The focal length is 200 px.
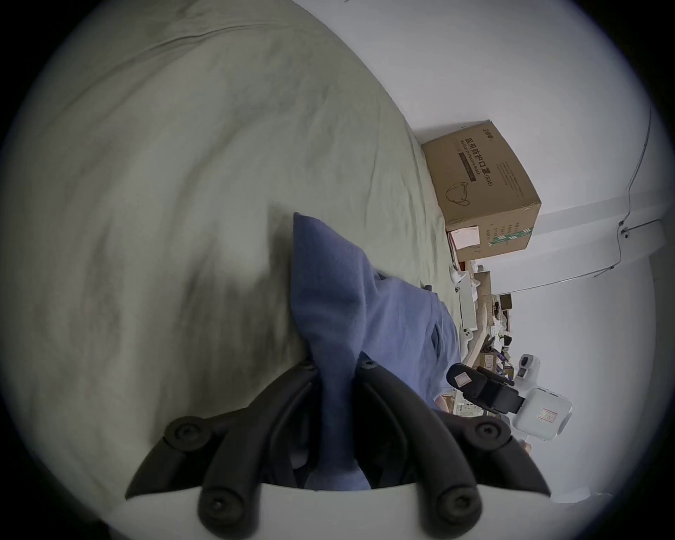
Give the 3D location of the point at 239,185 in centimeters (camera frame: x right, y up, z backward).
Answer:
(-5.2, 4.6, -9.3)

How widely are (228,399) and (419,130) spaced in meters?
1.303

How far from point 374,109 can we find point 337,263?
444mm

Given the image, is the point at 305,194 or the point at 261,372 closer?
the point at 261,372

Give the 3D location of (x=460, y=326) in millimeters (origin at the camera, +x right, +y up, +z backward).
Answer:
(508, -229, -714)

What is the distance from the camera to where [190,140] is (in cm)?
7.0

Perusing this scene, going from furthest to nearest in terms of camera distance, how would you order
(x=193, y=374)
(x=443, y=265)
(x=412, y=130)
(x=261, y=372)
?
(x=412, y=130) → (x=443, y=265) → (x=261, y=372) → (x=193, y=374)

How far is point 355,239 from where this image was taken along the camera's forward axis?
6.80 inches

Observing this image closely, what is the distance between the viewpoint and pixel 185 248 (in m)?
0.069

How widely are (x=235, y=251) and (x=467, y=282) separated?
993 millimetres

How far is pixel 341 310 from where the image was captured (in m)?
0.105

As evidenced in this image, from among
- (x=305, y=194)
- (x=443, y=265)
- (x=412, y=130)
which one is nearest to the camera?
(x=305, y=194)

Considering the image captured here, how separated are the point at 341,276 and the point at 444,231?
769 millimetres

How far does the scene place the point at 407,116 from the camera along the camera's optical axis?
819mm

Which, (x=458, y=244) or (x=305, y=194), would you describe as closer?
(x=305, y=194)

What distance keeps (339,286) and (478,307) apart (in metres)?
1.456

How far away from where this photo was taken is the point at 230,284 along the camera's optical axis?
0.272 ft

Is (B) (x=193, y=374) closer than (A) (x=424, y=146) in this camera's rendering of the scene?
Yes

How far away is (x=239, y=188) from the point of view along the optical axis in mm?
93

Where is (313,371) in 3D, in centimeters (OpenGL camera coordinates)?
(-1.1, -4.6, -8.3)

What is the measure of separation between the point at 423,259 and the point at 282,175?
29.7 cm

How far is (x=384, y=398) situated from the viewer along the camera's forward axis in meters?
0.064

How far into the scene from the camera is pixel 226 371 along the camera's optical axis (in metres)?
0.073
